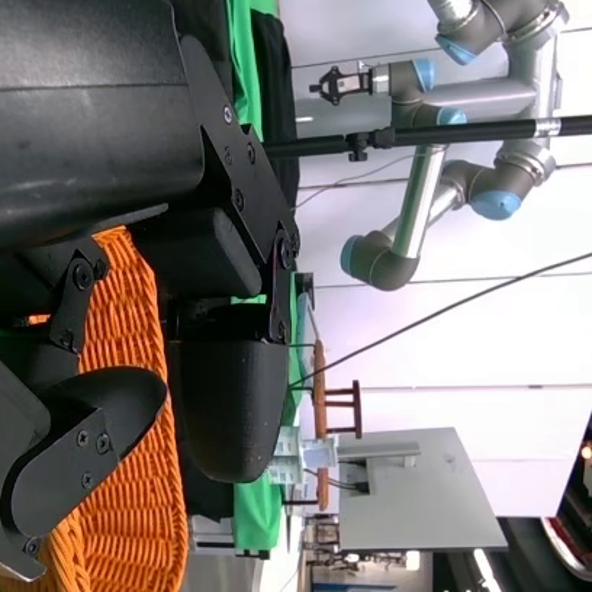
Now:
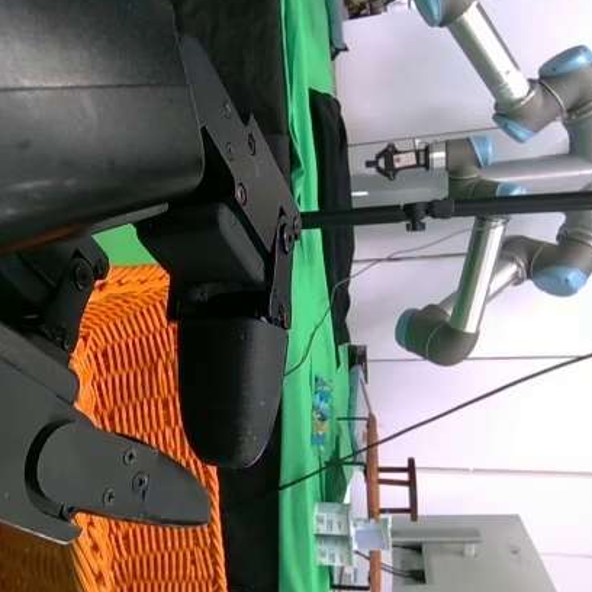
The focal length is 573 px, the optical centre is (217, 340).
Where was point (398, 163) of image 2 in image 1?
[342, 87]
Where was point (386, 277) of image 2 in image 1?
[331, 205]
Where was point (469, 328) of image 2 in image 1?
[410, 253]
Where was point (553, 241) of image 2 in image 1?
[491, 166]
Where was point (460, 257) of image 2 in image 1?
[403, 183]
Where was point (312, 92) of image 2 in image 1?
[254, 13]
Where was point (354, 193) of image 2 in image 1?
[299, 119]
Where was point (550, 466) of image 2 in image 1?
[483, 381]
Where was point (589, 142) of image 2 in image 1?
[527, 65]
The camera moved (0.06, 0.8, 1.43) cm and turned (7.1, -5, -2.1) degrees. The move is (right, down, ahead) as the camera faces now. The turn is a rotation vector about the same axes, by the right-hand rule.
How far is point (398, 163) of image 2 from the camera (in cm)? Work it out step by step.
Match in image 1: (342, 87)
Lens distortion: small
With the camera's turn undone = (342, 87) rotated by (-7.1, 5, 2.1) degrees = (396, 169)
Shift in y = 169 - 163 = 6 px, too small to triangulate
Depth ≈ 136.1 cm
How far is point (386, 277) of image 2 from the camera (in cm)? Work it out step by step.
Match in image 1: (331, 205)
Lens distortion: small
With the camera's turn undone = (331, 205) rotated by (-7.1, 5, 2.1) degrees = (385, 281)
Shift in y = 281 - 277 = 4 px, too small to triangulate
Depth ≈ 192.3 cm
